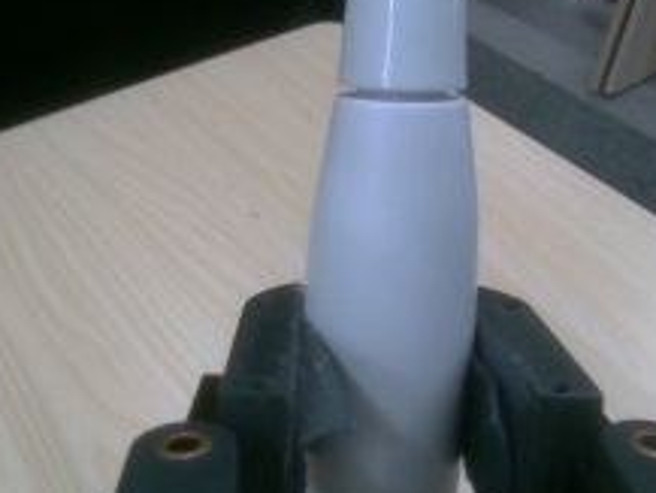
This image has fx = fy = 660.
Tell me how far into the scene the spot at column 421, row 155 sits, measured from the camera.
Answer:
It's about 8.3 cm away.
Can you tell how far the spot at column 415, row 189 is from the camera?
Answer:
8.3 cm or so.
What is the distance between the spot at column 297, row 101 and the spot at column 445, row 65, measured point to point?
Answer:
About 44.1 cm apart.
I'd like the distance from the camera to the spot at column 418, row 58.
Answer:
Close to 8.3 cm.
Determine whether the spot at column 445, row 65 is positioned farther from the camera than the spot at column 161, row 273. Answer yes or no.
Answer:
No.
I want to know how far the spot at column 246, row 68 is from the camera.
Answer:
Approximately 54.8 cm.
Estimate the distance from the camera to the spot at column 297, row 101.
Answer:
51.5 cm or so.
